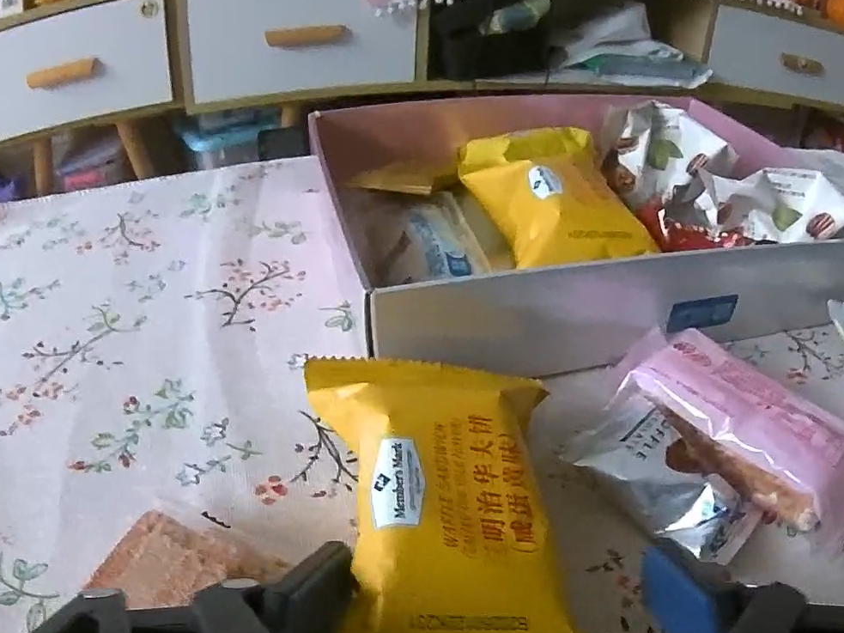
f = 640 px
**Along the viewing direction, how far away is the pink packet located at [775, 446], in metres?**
0.177m

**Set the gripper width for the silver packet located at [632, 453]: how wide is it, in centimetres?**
2.6cm

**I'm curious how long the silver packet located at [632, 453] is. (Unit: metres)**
0.057m

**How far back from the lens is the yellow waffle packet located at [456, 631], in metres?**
0.114m

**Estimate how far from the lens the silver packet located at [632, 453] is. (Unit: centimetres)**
18.1cm

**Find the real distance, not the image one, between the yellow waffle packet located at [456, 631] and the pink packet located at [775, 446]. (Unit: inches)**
4.4in

